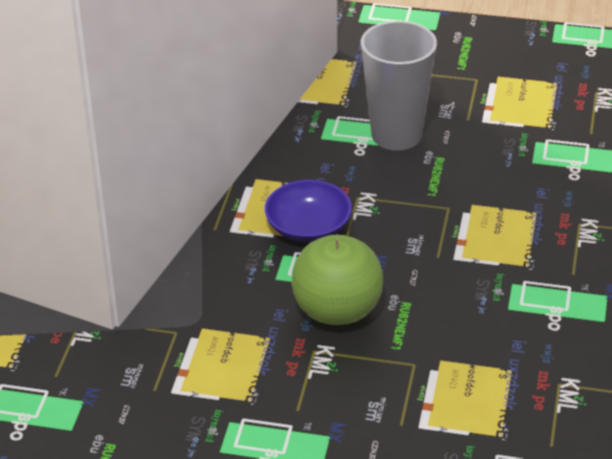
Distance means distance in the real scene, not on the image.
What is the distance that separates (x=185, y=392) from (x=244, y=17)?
0.365 metres

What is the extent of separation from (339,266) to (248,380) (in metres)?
0.127

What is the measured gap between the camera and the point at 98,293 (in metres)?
1.484

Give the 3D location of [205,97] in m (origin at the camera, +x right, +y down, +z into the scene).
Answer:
(-0.093, -0.122, 1.544)

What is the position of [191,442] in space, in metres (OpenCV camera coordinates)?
(-0.095, 0.178, 1.404)

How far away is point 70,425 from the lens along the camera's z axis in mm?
1421

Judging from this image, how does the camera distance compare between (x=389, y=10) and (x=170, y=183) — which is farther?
(x=389, y=10)

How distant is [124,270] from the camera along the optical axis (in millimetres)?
1488

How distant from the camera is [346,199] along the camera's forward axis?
1604 mm

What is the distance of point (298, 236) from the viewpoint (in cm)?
156.7

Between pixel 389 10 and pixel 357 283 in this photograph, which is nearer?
pixel 357 283

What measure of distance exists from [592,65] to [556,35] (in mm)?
65

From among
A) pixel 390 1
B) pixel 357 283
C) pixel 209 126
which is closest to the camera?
pixel 357 283

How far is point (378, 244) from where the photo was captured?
1589 millimetres

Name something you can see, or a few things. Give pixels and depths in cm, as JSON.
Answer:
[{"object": "bowl", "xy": [307, 209], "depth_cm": 162.2}]

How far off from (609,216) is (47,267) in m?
0.537

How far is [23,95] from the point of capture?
4.487ft

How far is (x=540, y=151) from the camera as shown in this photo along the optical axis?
1692 mm
